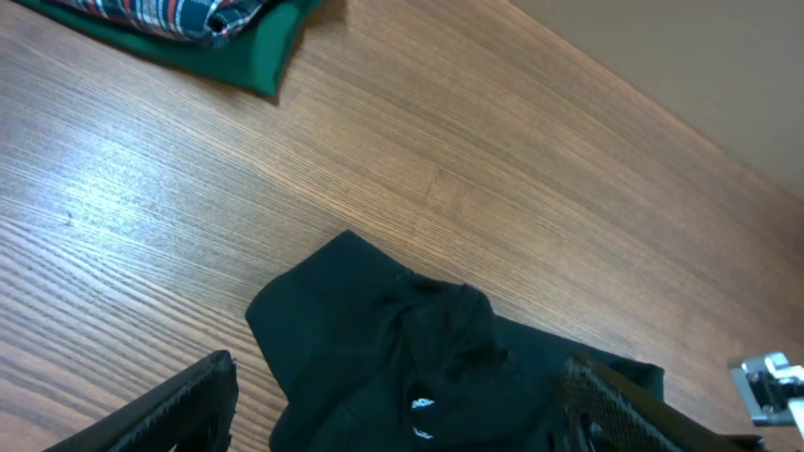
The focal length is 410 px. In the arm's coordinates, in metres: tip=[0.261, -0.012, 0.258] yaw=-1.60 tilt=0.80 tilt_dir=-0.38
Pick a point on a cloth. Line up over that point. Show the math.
Cloth: at (411, 374)
Going straight down, the gripper lands at: (294, 352)
Gap right in the picture ~ 0.095 m
Gap up in the picture ~ -0.016 m
Picture right, in the arm's axes = (cos(yaw), sin(yaw)) = (cos(-1.60), sin(-1.60)) = (-0.029, -1.000)
Picture up, in the arm's axes = (-sin(yaw), cos(yaw)) = (1.000, -0.029)
Move = gap right * picture right + gap up * picture up = 0.095 * (-0.029, -1.000) + (-0.016) * (1.000, -0.029) = (-0.019, -0.095) m
Target = tip + move = (0.261, -0.012) + (-0.019, -0.095) = (0.242, -0.107) m
Distance to move = sqrt((-0.019)**2 + (-0.095)**2) = 0.097 m
Lined up before moving (within 0.02 m)? 0.097 >= 0.02, so no
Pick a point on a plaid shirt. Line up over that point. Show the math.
Plaid shirt: at (205, 23)
Going straight down, the gripper lands at: (294, 352)
Gap right in the picture ~ -0.092 m
Gap up in the picture ~ 0.243 m
Picture right, in the arm's axes = (cos(yaw), sin(yaw)) = (cos(-1.60), sin(-1.60)) = (-0.029, -1.000)
Picture up, in the arm's axes = (-sin(yaw), cos(yaw)) = (1.000, -0.029)
Move = gap right * picture right + gap up * picture up = -0.092 * (-0.029, -1.000) + 0.243 * (1.000, -0.029) = (0.246, 0.085) m
Target = tip + move = (0.261, -0.012) + (0.246, 0.085) = (0.507, 0.073) m
Distance to move = sqrt(0.246**2 + 0.085**2) = 0.260 m
Lined up before moving (within 0.02 m)? 0.260 >= 0.02, so no
